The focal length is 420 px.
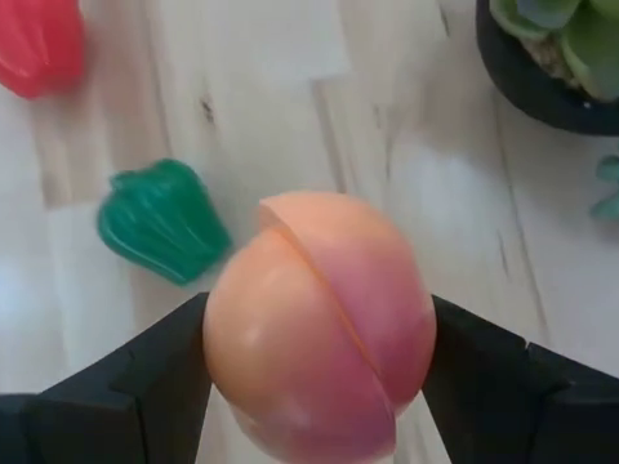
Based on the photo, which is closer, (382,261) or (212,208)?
(382,261)

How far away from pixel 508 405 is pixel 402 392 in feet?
0.057

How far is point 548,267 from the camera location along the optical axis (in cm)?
18.4

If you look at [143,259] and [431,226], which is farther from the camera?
[431,226]

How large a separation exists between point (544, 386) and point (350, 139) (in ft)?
0.499

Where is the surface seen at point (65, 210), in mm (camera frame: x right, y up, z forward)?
(-133, 12, 216)

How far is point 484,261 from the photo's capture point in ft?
0.615

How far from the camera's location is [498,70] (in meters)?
0.153

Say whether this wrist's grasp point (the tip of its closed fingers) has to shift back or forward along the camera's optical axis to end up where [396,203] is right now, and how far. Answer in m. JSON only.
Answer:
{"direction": "forward", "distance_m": 0.085}

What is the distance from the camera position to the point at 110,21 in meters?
0.221

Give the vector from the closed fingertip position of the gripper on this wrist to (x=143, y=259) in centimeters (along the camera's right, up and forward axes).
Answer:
(-6.9, 0.8, 5.9)

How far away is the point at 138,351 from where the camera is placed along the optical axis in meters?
0.069

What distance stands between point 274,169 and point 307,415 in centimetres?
14.4

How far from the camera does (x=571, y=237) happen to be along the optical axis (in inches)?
7.23

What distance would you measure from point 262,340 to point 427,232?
0.438 feet

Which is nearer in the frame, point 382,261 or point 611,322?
point 382,261

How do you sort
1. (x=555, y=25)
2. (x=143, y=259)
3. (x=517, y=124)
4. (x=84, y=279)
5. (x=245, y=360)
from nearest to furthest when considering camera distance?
(x=245, y=360) < (x=555, y=25) < (x=143, y=259) < (x=517, y=124) < (x=84, y=279)

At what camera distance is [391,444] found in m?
0.079

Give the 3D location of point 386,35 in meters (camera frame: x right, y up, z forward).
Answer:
(0.035, 0.092, 0.200)

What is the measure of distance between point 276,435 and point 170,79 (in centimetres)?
19.2

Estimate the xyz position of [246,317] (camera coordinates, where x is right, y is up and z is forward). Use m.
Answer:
(-0.012, -0.016, 0.076)

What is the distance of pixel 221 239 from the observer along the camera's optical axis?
0.183m

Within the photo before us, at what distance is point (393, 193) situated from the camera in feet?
0.639

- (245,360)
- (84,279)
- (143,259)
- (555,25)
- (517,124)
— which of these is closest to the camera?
(245,360)

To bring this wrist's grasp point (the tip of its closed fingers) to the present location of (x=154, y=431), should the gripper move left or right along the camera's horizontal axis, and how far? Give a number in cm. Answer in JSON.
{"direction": "left", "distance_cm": 2.5}

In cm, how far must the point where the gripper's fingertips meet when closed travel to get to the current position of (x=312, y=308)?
3.6

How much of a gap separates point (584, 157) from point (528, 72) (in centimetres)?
6.8
